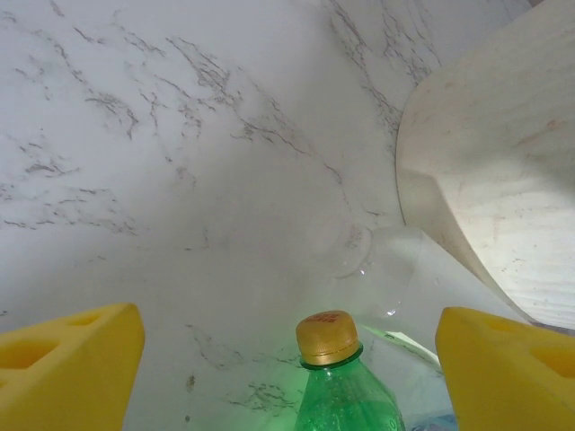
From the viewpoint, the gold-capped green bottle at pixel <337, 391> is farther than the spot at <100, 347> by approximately 0.091 meters.
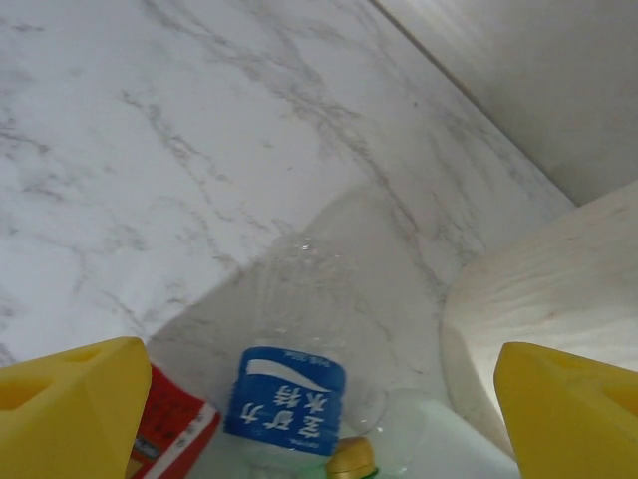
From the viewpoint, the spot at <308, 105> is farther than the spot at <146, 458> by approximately 0.200 meters.
